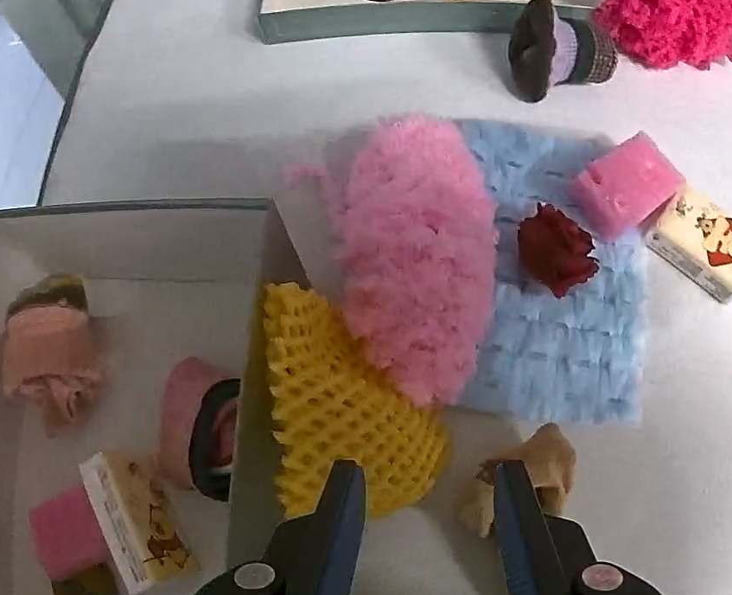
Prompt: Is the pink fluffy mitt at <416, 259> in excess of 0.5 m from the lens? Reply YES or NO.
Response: NO

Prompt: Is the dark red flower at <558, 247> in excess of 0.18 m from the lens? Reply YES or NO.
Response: YES

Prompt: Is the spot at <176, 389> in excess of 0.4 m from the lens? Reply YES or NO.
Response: NO

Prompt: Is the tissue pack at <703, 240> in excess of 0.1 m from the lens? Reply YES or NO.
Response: YES

